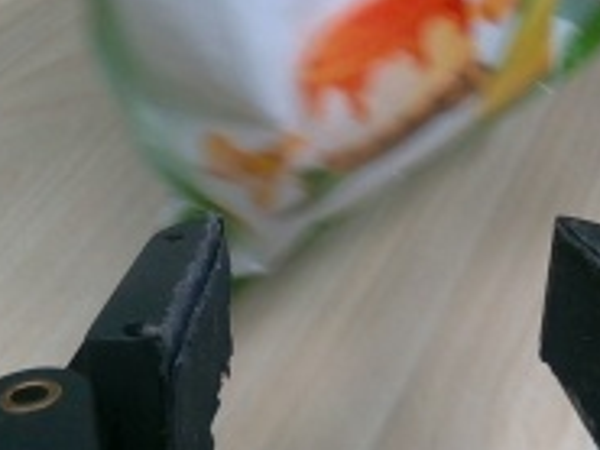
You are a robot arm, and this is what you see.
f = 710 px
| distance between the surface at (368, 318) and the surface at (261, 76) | 86 mm |
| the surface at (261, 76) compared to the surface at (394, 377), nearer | the surface at (261, 76) |
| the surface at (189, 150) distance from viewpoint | 138 mm |
